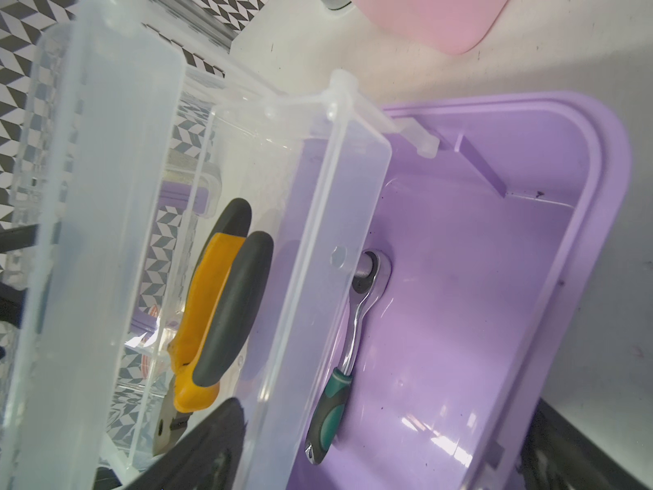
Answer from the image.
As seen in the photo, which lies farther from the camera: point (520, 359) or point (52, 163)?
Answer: point (52, 163)
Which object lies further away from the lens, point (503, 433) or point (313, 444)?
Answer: point (313, 444)
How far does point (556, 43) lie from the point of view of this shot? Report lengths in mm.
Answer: 135 millimeters
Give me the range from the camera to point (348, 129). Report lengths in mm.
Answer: 88 millimeters
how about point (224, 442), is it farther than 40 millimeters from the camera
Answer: yes
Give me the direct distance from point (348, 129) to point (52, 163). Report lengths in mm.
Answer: 92 millimeters
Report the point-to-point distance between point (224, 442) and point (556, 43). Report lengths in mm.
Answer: 222 millimeters
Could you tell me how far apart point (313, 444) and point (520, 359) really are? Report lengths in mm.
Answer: 161 millimeters
